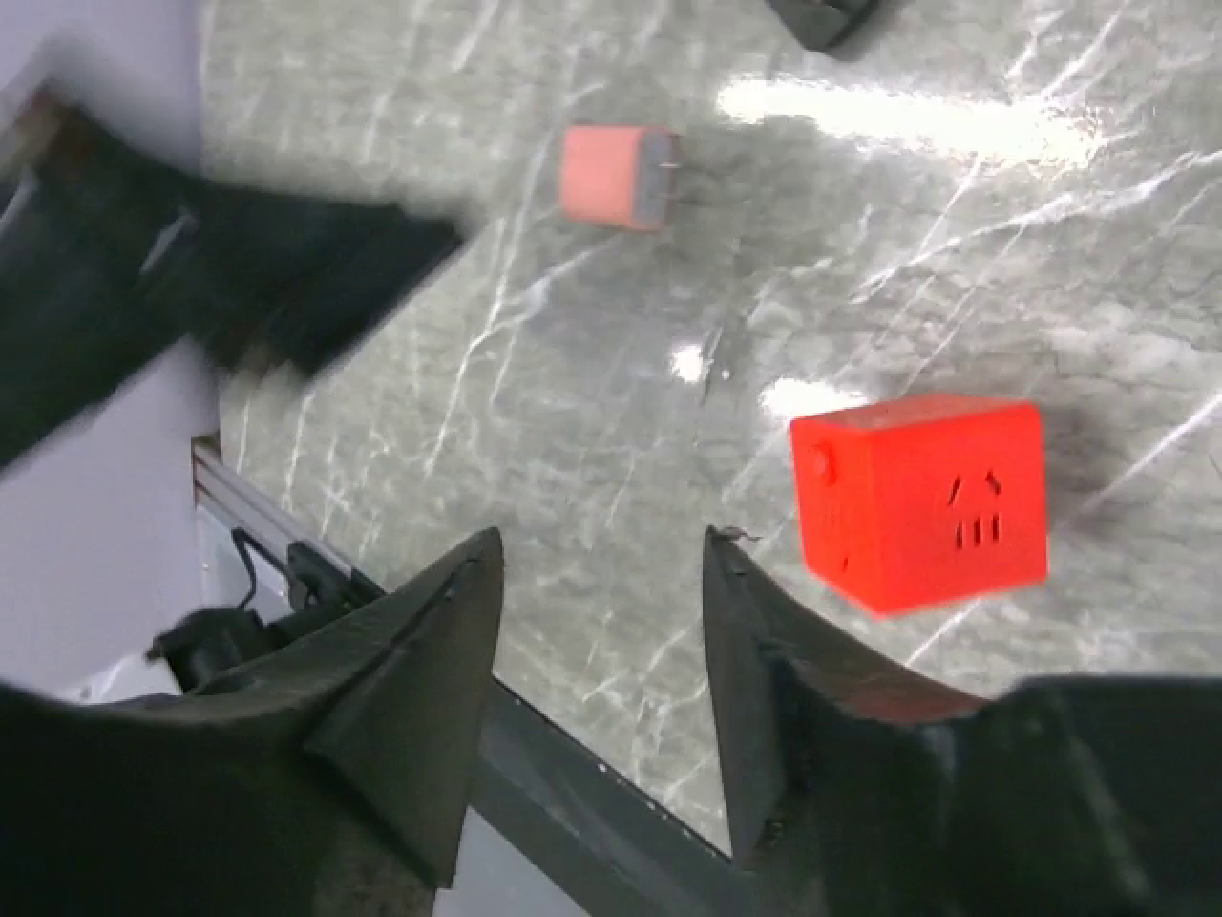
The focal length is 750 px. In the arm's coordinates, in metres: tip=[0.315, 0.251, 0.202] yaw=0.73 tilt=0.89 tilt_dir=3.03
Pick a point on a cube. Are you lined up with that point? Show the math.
Cube: pixel (923, 501)
Spot straight below the gripper: (847, 440)
Error right in the image: about 0.024 m
Error up in the image: about -0.016 m
Image right, in the arm's axes = (cos(yaw), sin(yaw)) = (cos(0.73), sin(0.73)) = (0.745, 0.667)
Image up, in the arm's axes = (-sin(yaw), cos(yaw)) = (-0.667, 0.745)
Move = error right * image right + error up * image up = 0.024 * (0.745, 0.667) + (-0.016) * (-0.667, 0.745) = (0.029, 0.004) m
Target = tip + move = (0.315, 0.251) + (0.029, 0.004) = (0.344, 0.255) m
Length of the move = sqrt(0.029^2 + 0.004^2) = 0.029 m
Lined up (within 0.02 m)? 0.029 >= 0.02, so no
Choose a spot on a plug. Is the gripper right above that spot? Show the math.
Plug: pixel (617, 176)
Spot straight below the gripper: (847, 440)
Error right in the image: about -0.127 m
Error up in the image: about 0.089 m
Image right, in the arm's axes = (cos(yaw), sin(yaw)) = (cos(0.73), sin(0.73)) = (0.745, 0.667)
Image up, in the arm's axes = (-sin(yaw), cos(yaw)) = (-0.667, 0.745)
Move = error right * image right + error up * image up = -0.127 * (0.745, 0.667) + 0.089 * (-0.667, 0.745) = (-0.154, -0.018) m
Target = tip + move = (0.315, 0.251) + (-0.154, -0.018) = (0.161, 0.233) m
Length of the move = sqrt((-0.154)^2 + (-0.018)^2) = 0.155 m
Lined up (within 0.02 m)? 0.155 >= 0.02, so no
